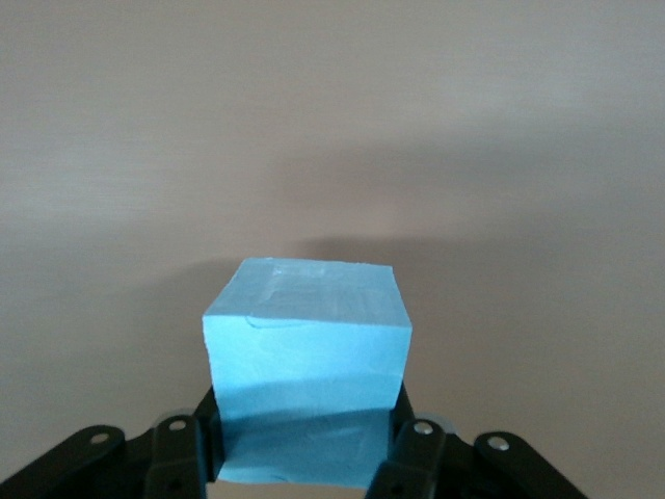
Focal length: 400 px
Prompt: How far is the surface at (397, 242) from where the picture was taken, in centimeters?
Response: 23.1cm or so.

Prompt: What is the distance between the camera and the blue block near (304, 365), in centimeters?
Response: Roughly 11.5cm from the viewpoint.

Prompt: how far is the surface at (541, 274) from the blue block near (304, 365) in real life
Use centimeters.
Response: Looks like 18.9cm.

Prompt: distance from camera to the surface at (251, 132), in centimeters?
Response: Depth: 21.1cm.

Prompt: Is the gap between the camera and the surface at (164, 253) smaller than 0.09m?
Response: No

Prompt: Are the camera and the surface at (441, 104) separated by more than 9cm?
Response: Yes

